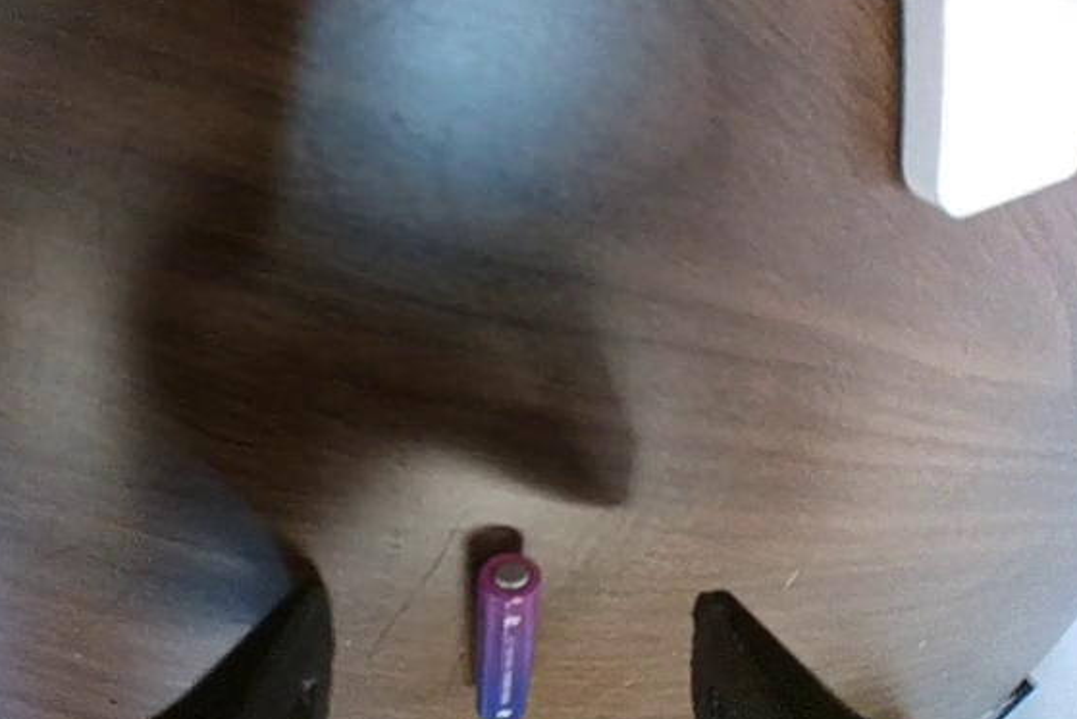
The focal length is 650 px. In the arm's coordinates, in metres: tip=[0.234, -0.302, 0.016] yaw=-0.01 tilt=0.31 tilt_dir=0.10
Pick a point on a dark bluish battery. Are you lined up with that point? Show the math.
Dark bluish battery: at (511, 579)
Spot straight below the gripper: (505, 613)
Offset right in the picture ≈ 0.002 m
Offset up in the picture ≈ 0.006 m
Picture right, in the arm's axes = (cos(yaw), sin(yaw)) = (cos(-0.01), sin(-0.01)) = (1.000, -0.010)
Picture up, in the arm's axes = (-sin(yaw), cos(yaw)) = (0.010, 1.000)
Move = offset right × picture right + offset up × picture up = 0.002 × (1.000, -0.010) + 0.006 × (0.010, 1.000) = (0.002, 0.006) m
New position = tip + move = (0.234, -0.302) + (0.002, 0.006) = (0.236, -0.296) m
Distance to move = √(0.002² + 0.006²) = 0.006 m
Lined up (within 0.02 m)? 0.006 < 0.02, so yes
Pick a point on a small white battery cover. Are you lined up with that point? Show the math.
Small white battery cover: at (998, 53)
Spot straight below the gripper: (505, 613)
Offset right in the picture ≈ 0.090 m
Offset up in the picture ≈ 0.091 m
Picture right, in the arm's axes = (cos(yaw), sin(yaw)) = (cos(-0.01), sin(-0.01)) = (1.000, -0.010)
Picture up, in the arm's axes = (-sin(yaw), cos(yaw)) = (0.010, 1.000)
Move = offset right × picture right + offset up × picture up = 0.090 × (1.000, -0.010) + 0.091 × (0.010, 1.000) = (0.091, 0.090) m
New position = tip + move = (0.234, -0.302) + (0.091, 0.090) = (0.325, -0.212) m
Distance to move = √(0.091² + 0.090²) = 0.128 m
Lined up (within 0.02 m)? 0.128 ≥ 0.02, so no
